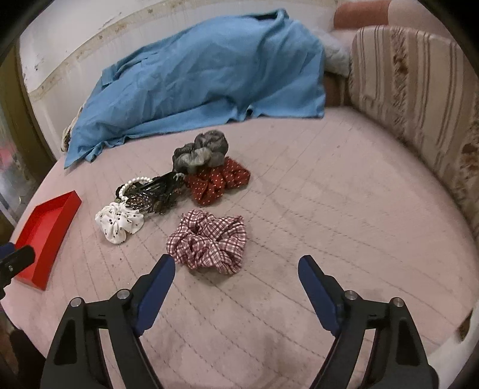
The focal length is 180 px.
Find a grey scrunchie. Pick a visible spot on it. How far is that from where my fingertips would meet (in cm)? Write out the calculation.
Where the fingertips would meet: at (237, 256), depth ≈ 12.9 cm
Grey scrunchie: at (208, 150), depth ≈ 25.4 cm
Ahead = object depth - fingertip depth = 25.4 - 12.9 = 12.5 cm
Right of the fingertips ≈ -4.1 cm
Down from the fingertips ≈ -11.7 cm
Distance = √(ahead² + right² + down²) = √(12.5² + (-4.1)² + (-11.7)²) = 17.6 cm
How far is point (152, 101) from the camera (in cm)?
46.0
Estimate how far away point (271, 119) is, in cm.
45.3
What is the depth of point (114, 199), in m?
0.305
